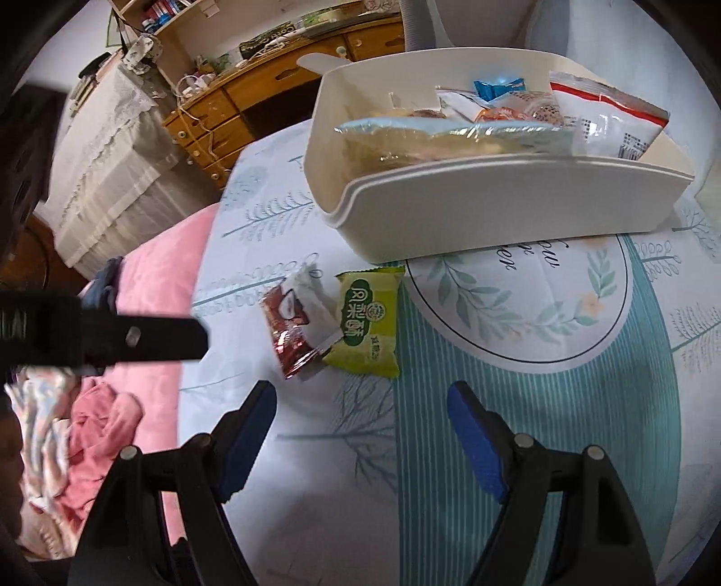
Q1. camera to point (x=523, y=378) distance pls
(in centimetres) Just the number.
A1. 14.4

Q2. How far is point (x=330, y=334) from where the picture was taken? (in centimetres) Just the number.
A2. 17.3

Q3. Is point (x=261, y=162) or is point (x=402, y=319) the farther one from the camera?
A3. point (x=261, y=162)

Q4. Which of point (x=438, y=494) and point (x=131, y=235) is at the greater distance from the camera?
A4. point (x=131, y=235)

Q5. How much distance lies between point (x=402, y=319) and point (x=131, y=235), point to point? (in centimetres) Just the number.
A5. 167.4

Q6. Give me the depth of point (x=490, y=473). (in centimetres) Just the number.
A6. 6.7

